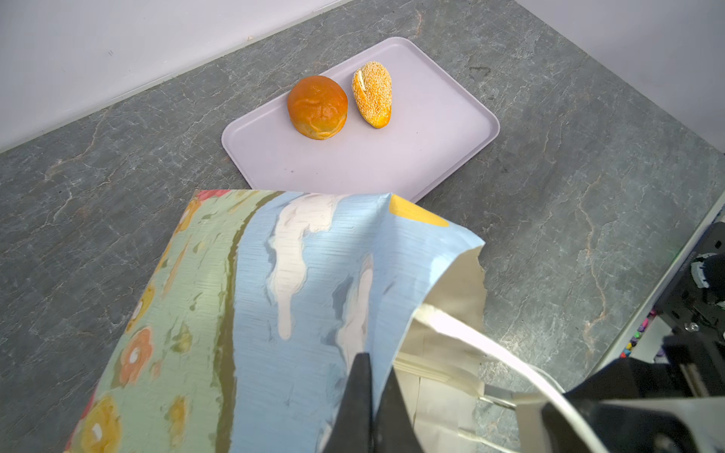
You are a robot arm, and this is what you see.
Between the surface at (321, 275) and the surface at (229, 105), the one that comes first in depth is the surface at (321, 275).
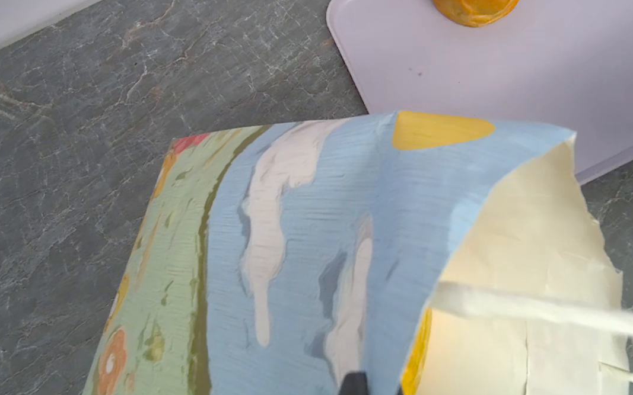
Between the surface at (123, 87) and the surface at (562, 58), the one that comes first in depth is the surface at (562, 58).
